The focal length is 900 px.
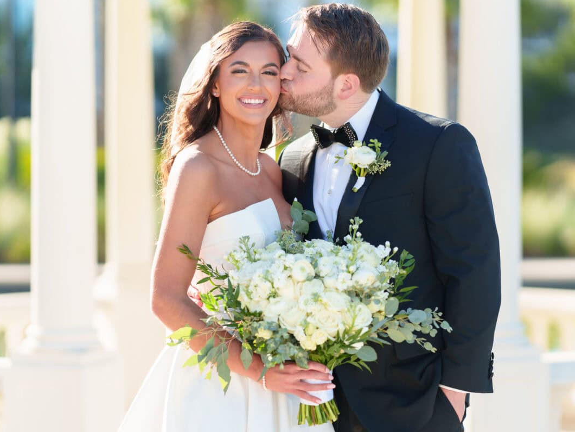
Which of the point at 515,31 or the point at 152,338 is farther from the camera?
the point at 152,338

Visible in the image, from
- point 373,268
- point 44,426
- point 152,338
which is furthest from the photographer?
point 152,338

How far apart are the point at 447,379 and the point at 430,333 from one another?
33cm

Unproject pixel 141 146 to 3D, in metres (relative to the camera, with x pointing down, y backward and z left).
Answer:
(-1.06, -13.81, 2.23)

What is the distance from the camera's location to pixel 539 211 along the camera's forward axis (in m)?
39.6

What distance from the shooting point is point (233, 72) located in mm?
5766

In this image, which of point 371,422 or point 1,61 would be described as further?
point 1,61

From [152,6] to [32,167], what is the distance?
131 feet

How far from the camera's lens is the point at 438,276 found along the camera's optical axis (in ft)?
18.7

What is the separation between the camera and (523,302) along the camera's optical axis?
1430cm

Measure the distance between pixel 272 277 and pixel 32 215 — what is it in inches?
184

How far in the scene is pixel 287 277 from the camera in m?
4.78

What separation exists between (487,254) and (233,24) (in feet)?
7.13

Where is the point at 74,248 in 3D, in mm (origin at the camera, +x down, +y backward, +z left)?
(313, -8683, 2049)

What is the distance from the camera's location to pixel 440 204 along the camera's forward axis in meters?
5.45

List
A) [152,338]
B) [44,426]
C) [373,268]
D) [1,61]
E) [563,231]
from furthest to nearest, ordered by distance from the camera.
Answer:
[1,61], [563,231], [152,338], [44,426], [373,268]

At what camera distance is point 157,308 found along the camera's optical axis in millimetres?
5384

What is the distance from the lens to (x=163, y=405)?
229 inches

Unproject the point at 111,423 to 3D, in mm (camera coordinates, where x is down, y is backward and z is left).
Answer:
(1985, -8680, 1691)

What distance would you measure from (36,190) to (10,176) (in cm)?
3339

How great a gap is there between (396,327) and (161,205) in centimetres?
206

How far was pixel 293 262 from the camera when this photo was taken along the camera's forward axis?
4.81 metres
